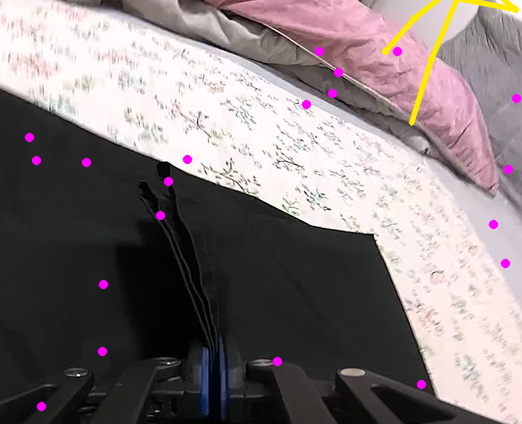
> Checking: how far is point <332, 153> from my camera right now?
Roughly 52 centimetres.
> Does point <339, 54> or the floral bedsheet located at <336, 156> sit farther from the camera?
Point <339, 54>.
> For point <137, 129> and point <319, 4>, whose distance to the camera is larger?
Point <319, 4>.
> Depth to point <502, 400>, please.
Roughly 31 centimetres.
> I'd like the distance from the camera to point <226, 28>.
Roughly 58 centimetres.
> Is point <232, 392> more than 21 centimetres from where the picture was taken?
No.
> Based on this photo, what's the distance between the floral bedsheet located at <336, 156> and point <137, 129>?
Roughly 29 centimetres.
